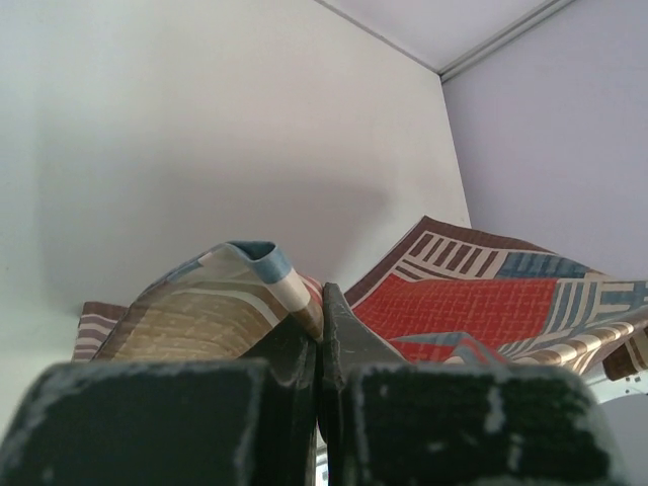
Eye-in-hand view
How far into the scene is the surface at (386, 32), counting from the camera (inches)? Just the number.
34.6
Identify whichever of the surface at (109, 110) and the surface at (167, 22) lies farther from the camera.
surface at (167, 22)
Is the separation between the surface at (269, 220) and the camera under 47 inches? (Y/N)
Y
